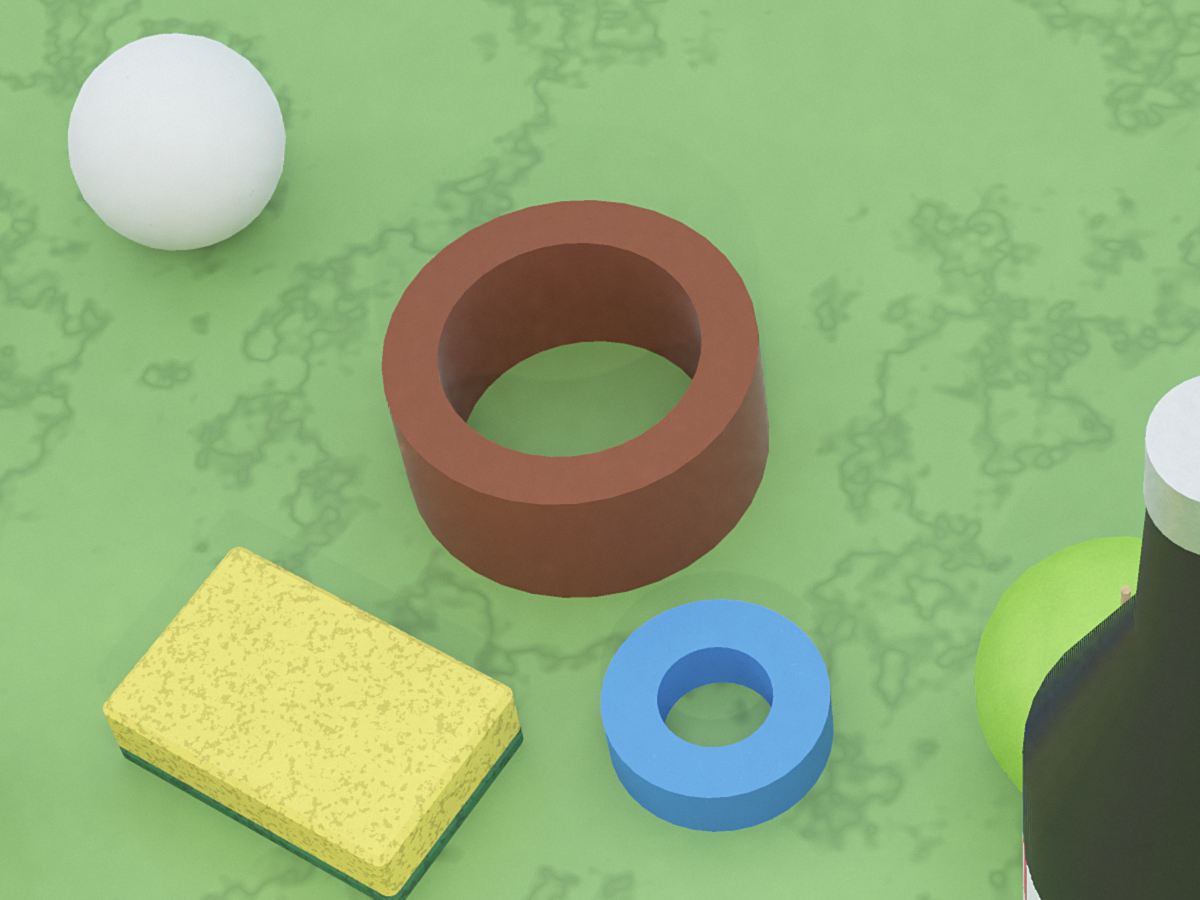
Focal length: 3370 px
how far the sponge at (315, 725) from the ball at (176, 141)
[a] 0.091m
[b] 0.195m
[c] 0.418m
b

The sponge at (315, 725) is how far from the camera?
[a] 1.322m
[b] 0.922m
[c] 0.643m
b

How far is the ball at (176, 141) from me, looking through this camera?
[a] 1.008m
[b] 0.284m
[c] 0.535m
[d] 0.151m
a

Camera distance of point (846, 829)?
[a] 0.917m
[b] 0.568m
a

